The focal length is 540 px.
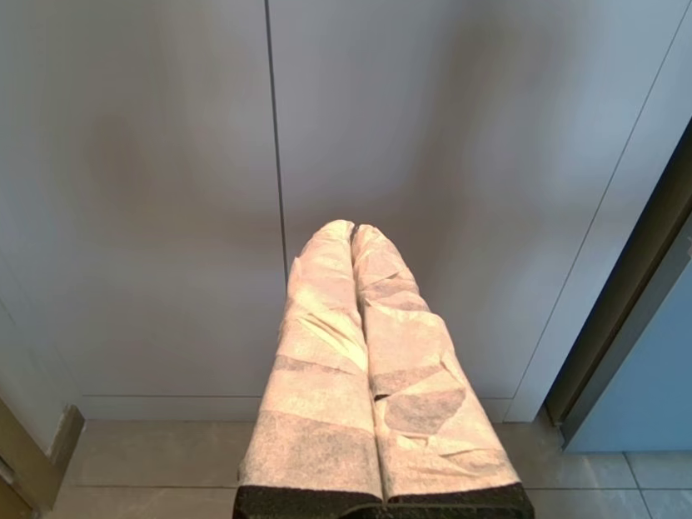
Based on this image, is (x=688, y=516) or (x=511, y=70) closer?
(x=511, y=70)

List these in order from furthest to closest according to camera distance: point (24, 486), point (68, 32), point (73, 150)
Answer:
point (24, 486) → point (73, 150) → point (68, 32)

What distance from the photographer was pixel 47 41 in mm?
607

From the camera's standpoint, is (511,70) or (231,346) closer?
(511,70)

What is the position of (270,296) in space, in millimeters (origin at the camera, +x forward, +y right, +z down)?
(935, -132, 62)

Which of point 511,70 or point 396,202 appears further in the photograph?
point 396,202

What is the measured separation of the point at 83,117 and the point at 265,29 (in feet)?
0.86

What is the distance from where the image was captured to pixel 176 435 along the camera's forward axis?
3.954ft

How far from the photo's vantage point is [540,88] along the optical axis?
2.254ft

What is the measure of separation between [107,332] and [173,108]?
509mm

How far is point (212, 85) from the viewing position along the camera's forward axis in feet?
2.16

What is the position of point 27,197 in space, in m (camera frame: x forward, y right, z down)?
(0.761, -0.462, -0.091)

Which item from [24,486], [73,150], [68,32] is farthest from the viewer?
[24,486]

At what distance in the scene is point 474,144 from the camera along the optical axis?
2.425 feet

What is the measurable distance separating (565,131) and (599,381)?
529mm

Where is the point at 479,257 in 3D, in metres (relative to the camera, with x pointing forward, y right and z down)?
(0.886, 0.207, -0.005)

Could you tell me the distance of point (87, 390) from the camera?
1136 mm

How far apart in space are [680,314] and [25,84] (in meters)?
0.98

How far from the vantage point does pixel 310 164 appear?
2.457 ft

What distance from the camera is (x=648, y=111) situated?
718 millimetres

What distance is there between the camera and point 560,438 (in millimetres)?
1232

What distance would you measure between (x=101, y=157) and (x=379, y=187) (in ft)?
1.26

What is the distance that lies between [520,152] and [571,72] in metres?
0.11
